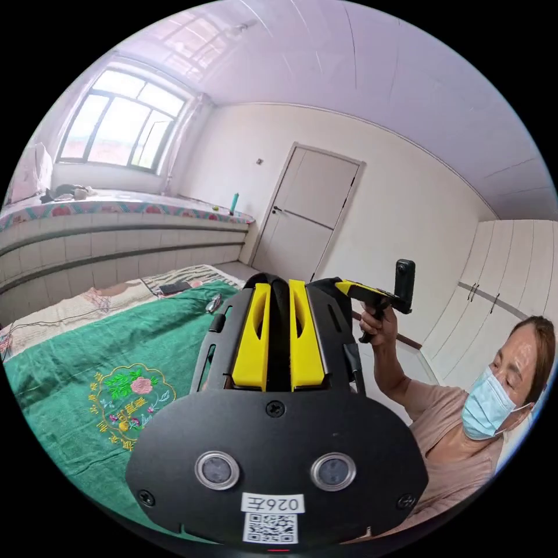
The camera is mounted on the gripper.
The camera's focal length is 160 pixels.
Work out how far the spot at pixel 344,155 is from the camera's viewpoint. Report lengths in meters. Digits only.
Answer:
1.892
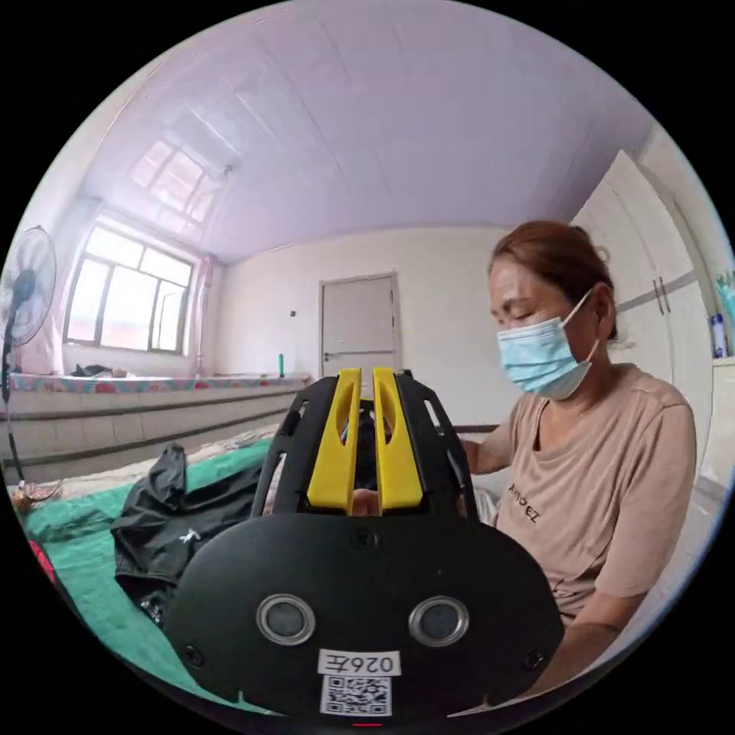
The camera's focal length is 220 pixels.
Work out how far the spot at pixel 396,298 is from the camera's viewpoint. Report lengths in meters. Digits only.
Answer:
2.873
